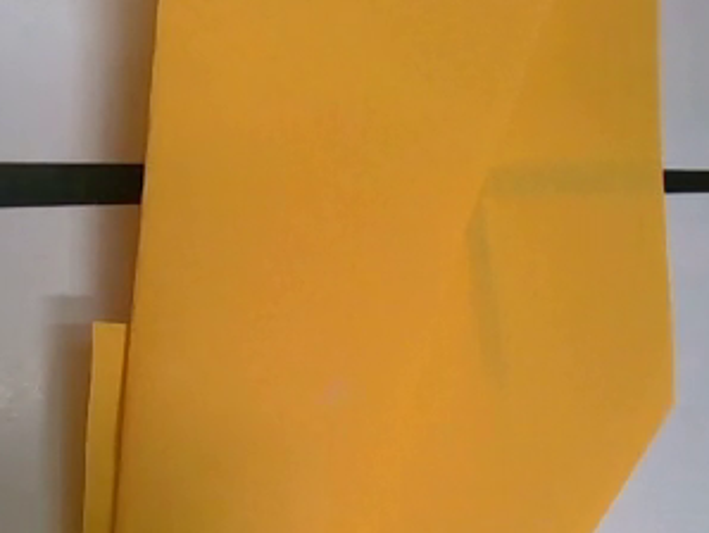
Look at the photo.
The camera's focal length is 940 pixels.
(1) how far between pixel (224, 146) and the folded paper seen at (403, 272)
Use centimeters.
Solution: About 2.8 centimeters.
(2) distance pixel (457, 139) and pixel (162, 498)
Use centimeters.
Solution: About 6.0 centimeters.
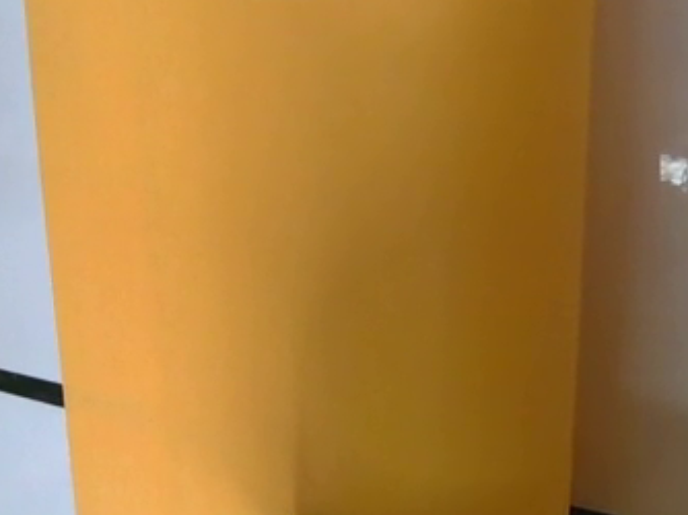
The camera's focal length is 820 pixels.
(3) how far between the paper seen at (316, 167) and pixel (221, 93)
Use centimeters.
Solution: About 1.6 centimeters.
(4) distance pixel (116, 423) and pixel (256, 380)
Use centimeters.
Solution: About 3.5 centimeters.
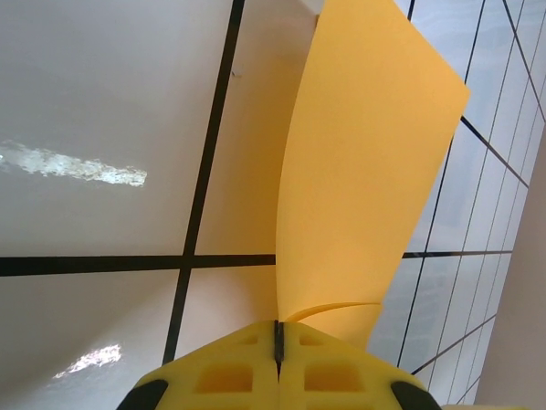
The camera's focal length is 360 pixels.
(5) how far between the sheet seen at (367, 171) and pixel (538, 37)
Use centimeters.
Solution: About 39.7 centimeters.
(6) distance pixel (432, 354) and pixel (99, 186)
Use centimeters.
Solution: About 33.2 centimeters.
